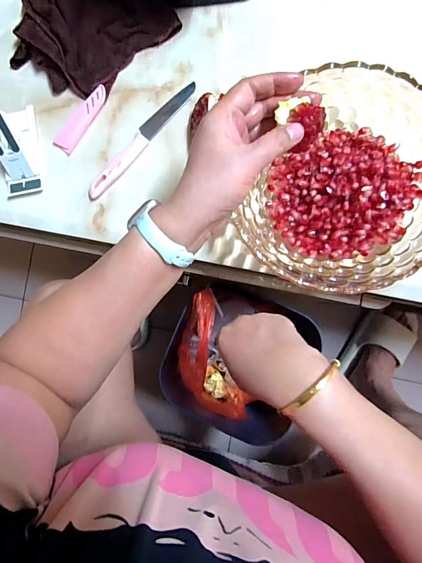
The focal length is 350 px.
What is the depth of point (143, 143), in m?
0.442
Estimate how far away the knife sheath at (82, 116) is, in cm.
46.0
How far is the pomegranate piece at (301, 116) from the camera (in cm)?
29.8
